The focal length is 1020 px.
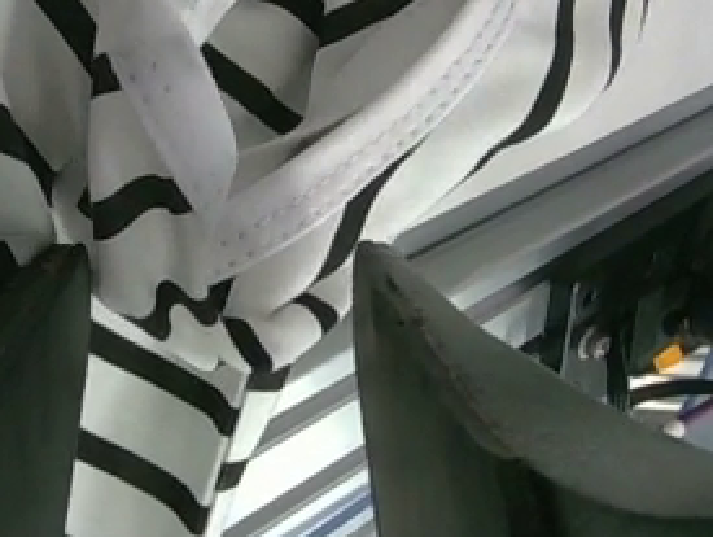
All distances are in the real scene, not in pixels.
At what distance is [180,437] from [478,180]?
0.153 metres

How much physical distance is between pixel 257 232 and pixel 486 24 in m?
0.052

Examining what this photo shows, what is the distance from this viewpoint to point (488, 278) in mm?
340

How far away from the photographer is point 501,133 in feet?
0.601

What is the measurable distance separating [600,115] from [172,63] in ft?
0.783

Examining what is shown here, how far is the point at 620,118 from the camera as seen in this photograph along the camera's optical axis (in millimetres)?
365

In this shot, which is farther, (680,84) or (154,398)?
(680,84)

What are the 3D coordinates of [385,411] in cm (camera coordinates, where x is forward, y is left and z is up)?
(12.7, -0.3, -1.7)

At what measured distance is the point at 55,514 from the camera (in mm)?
126

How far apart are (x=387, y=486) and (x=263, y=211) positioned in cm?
4.1

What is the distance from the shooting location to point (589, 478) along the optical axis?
0.072 meters

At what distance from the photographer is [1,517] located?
0.095 m

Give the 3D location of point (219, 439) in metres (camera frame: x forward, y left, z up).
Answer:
(0.190, 0.026, -0.031)

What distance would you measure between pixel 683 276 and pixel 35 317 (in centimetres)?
35.0

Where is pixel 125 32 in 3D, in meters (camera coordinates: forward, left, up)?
(0.140, 0.033, 0.034)

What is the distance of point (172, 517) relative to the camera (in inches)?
7.46

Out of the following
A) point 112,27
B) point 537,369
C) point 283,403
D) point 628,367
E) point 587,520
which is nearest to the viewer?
point 587,520

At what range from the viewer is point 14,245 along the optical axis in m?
0.140

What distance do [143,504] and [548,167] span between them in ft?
0.668

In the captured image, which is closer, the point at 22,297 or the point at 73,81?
the point at 22,297

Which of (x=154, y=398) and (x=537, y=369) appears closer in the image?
(x=537, y=369)

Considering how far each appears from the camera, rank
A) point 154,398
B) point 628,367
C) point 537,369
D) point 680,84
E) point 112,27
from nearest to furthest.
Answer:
point 537,369 < point 112,27 < point 154,398 < point 680,84 < point 628,367

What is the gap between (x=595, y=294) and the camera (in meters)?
0.379
